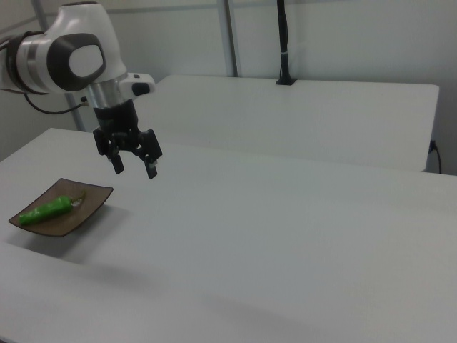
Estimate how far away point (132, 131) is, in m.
0.847
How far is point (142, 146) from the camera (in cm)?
88.4
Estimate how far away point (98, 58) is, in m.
0.731
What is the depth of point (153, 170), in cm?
88.3
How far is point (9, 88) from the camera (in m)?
0.739
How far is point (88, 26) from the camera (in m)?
0.728
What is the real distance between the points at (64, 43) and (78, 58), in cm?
3.0
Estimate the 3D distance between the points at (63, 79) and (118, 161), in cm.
27.6
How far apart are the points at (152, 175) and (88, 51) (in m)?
0.283
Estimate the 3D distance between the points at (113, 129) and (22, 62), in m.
0.199
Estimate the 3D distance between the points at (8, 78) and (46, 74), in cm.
9.0
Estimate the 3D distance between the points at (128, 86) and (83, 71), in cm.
11.0
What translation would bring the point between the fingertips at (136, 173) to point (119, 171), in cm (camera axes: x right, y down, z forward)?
-3.9, -0.5, 1.8
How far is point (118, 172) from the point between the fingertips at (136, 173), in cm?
4.4
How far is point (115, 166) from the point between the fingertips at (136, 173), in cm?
4.8
